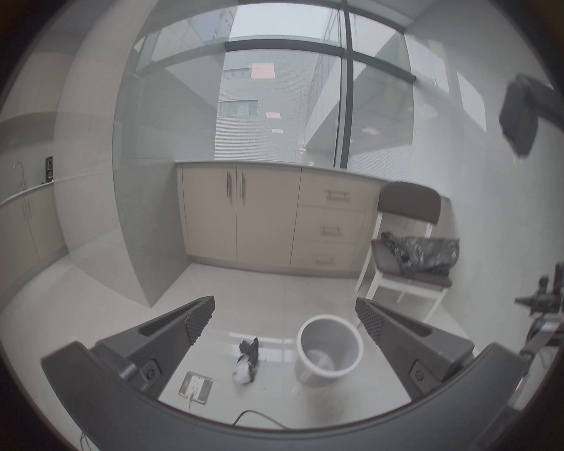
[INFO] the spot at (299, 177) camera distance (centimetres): 84
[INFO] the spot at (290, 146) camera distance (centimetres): 133
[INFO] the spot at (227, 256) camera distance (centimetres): 104
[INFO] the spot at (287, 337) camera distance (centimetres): 65
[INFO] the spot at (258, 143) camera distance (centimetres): 138
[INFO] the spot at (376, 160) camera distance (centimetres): 125
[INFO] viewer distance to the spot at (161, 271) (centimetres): 77
